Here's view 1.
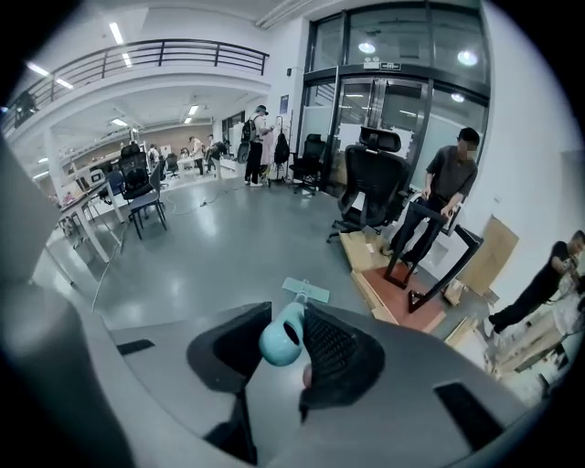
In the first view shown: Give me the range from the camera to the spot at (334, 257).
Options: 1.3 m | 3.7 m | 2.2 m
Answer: 1.3 m
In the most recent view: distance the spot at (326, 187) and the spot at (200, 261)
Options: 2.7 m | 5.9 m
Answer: 2.7 m
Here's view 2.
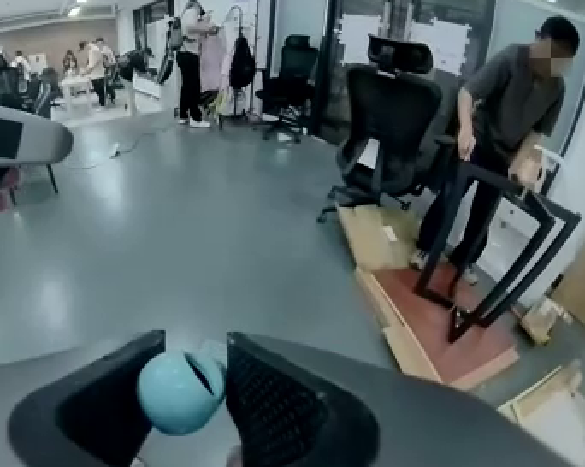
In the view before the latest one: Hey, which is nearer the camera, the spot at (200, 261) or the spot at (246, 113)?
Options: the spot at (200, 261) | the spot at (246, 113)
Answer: the spot at (200, 261)
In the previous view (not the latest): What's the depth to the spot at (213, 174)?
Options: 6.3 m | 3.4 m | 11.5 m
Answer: 3.4 m
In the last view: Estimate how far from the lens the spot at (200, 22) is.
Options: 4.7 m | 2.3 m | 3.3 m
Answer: 2.3 m
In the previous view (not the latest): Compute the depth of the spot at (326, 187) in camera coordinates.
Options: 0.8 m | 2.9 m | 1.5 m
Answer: 2.9 m
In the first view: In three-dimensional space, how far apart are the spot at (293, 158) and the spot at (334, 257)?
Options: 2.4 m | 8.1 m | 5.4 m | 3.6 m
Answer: 2.4 m
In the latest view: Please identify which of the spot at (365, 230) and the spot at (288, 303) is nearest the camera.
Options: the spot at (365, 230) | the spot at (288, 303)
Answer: the spot at (288, 303)
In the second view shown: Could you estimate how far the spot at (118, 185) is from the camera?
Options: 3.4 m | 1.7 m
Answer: 1.7 m
